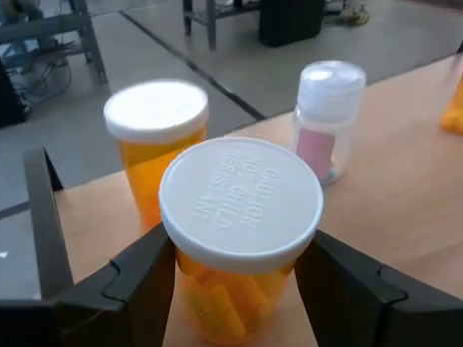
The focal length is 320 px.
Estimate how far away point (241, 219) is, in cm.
8.2
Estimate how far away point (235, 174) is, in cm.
9.3
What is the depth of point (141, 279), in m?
0.066
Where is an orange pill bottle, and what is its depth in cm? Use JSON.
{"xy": [237, 240], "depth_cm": 7.8}
